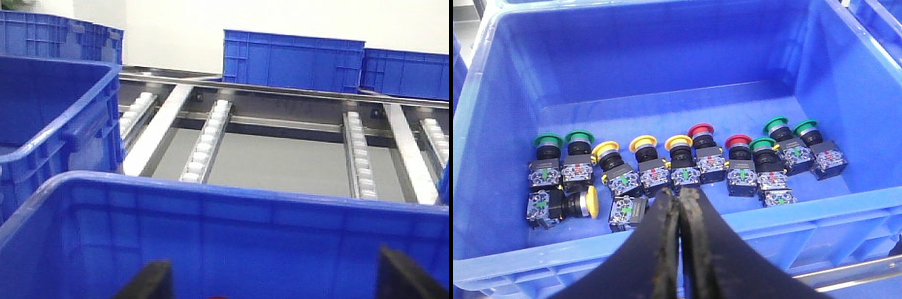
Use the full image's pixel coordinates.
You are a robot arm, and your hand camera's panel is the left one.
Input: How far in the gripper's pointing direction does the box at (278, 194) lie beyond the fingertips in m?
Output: Moving straight along its axis, the tool tip reaches the level of the box at (278, 194) after 0.308 m.
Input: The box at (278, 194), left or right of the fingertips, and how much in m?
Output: The left-right offset of the box at (278, 194) with respect to the end effector is 0.010 m to the right.
